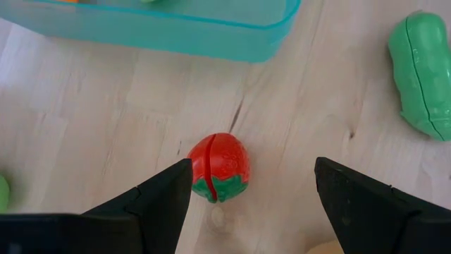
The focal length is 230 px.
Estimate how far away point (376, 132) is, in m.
0.163
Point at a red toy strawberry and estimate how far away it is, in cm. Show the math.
Location: (218, 155)
Edges: (215, 134), (224, 201)
Span in the image = √((224 - 215)² + (201 - 134)²) = 68 px
Actual span ≈ 4.2 cm
Depth = focal length × actual span / span in the image = 230 × 4.2 / 68 = 14.2 cm
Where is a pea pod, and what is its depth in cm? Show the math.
Location: (420, 53)
Edges: (413, 13), (435, 138)
Span in the image = √((435 - 413)² + (138 - 13)²) = 127 px
Actual span ≈ 8.5 cm
Depth = focal length × actual span / span in the image = 230 × 8.5 / 127 = 15.4 cm
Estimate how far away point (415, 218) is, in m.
0.053
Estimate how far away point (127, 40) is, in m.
0.186
